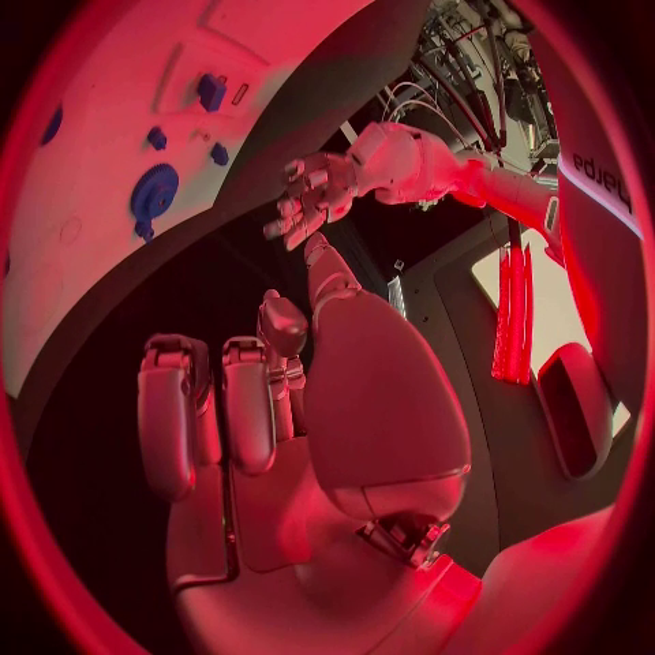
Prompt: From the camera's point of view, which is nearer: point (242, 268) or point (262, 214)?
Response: Point (242, 268)

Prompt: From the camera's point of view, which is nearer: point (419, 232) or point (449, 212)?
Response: Point (449, 212)

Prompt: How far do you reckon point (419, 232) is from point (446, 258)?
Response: 0.56 m

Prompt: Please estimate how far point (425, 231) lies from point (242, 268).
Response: 2.84 m

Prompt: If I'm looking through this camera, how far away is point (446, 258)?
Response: 2.31 m

